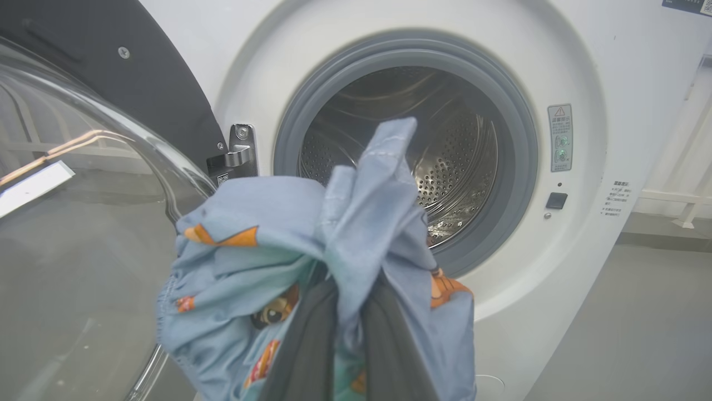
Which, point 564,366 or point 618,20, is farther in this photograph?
point 564,366

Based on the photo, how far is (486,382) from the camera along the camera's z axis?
46.0 centimetres

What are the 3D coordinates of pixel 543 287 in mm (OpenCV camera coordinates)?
(267, 130, 376)

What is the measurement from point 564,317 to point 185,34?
0.610 m

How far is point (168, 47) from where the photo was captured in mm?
202

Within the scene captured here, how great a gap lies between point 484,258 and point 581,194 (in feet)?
0.474

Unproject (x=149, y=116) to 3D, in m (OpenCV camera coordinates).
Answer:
(-0.151, -0.058, 0.196)

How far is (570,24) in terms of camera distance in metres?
0.250

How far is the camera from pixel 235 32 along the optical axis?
0.262m

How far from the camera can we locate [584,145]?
0.310 m

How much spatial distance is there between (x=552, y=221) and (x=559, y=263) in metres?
0.060

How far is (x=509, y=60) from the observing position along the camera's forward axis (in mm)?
279

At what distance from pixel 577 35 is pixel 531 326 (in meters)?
0.391

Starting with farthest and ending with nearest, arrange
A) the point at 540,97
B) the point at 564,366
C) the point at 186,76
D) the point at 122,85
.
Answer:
the point at 564,366, the point at 540,97, the point at 186,76, the point at 122,85

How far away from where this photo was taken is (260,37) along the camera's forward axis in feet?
0.882

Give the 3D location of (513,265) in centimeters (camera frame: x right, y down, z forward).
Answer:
(22.7, 10.2, 38.4)

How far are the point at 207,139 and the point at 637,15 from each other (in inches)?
17.08

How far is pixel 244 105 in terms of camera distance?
1.006 feet

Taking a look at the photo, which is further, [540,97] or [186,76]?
[540,97]

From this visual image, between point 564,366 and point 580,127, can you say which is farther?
point 564,366

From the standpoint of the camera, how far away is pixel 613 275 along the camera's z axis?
950mm

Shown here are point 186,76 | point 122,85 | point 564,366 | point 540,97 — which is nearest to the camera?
point 122,85

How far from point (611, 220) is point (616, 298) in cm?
79.5
